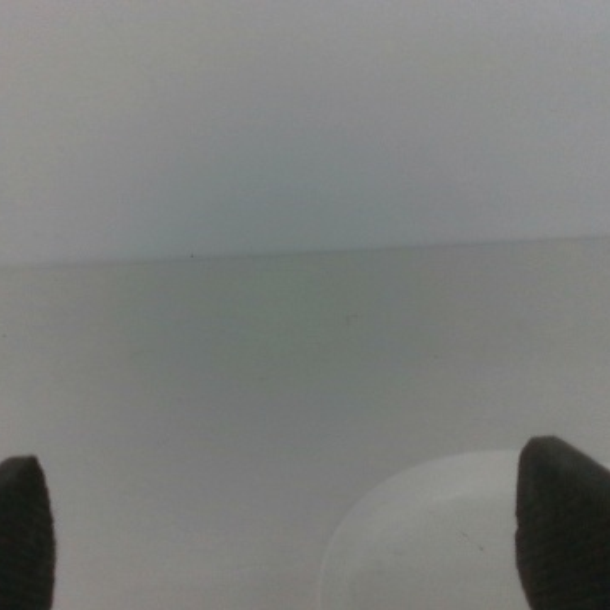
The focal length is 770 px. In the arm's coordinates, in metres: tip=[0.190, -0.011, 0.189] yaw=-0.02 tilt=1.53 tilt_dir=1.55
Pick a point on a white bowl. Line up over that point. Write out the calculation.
White bowl: at (468, 526)
Spot straight below the gripper: below the image
Gap right in the image ≈ 0.084 m
Gap up in the image ≈ 0.177 m
Image right, in the arm's axes = (cos(yaw), sin(yaw)) = (cos(-0.02), sin(-0.02)) = (1.000, -0.020)
Image up, in the arm's axes = (-sin(yaw), cos(yaw)) = (0.020, 1.000)
Move = gap right × image right + gap up × image up = 0.084 × (1.000, -0.020) + 0.177 × (0.020, 1.000) = (0.088, 0.175) m
Target = tip + move = (0.190, -0.011) + (0.088, 0.175) = (0.278, 0.164) m
Length of the move = √(0.088² + 0.175²) = 0.196 m
Lined up before the move (within 0.02 m)? 0.196 ≥ 0.02, so no
